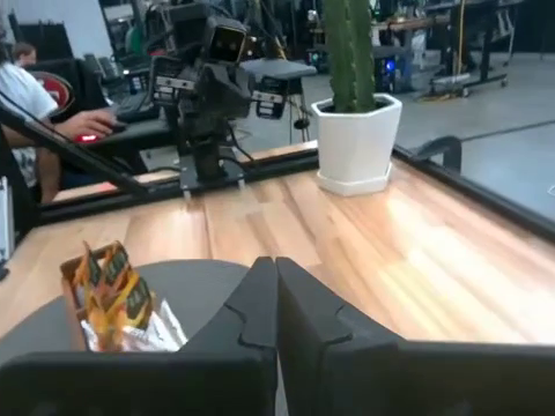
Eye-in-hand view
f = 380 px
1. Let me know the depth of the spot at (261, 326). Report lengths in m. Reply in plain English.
The depth is 0.07 m.
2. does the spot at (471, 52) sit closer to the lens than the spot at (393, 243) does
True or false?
false
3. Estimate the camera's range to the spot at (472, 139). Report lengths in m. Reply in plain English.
The spot at (472, 139) sits about 3.26 m away.
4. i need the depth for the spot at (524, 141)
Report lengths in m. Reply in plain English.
The spot at (524, 141) sits about 3.07 m away.
